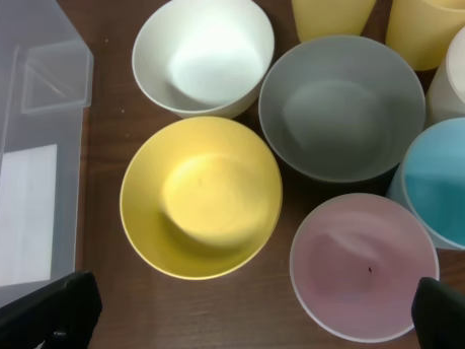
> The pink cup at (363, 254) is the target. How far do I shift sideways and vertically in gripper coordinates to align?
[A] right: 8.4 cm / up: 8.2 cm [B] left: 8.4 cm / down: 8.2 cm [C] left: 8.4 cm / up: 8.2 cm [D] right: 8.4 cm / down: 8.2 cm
D
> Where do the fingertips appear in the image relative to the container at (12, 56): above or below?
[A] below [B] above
A
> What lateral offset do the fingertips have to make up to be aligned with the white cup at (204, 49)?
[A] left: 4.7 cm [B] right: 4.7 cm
A
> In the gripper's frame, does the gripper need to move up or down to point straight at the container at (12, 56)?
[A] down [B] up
B
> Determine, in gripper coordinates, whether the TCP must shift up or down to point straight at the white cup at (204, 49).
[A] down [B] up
B
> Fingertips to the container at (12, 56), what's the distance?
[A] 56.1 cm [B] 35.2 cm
B
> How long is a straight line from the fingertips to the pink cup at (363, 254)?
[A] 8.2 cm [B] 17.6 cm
B
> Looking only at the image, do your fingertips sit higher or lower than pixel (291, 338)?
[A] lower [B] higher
B
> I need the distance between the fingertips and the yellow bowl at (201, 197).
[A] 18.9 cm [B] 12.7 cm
A
